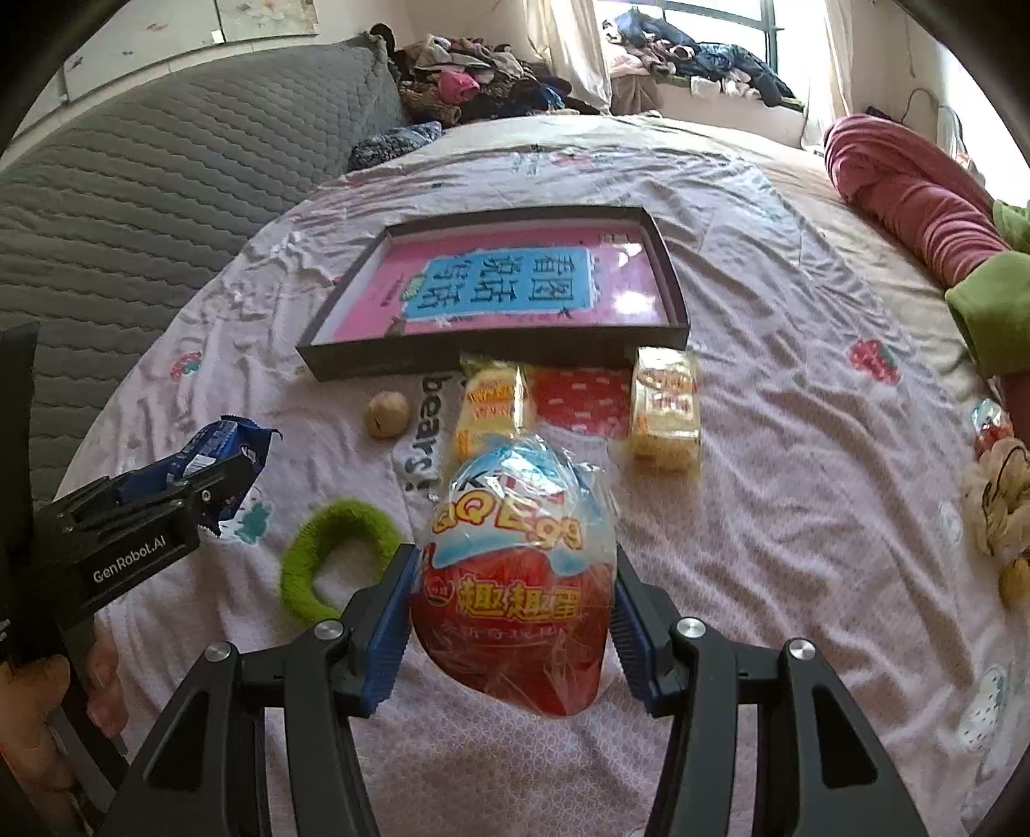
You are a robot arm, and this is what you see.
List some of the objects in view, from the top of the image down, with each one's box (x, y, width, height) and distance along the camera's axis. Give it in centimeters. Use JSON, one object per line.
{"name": "yellow packaged snack", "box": [629, 347, 71, 124], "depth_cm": 19.1}
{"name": "yellow packaged snack", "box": [453, 362, 83, 103], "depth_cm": 22.1}
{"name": "green fuzzy ring", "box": [280, 500, 121, 126], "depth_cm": 19.6}

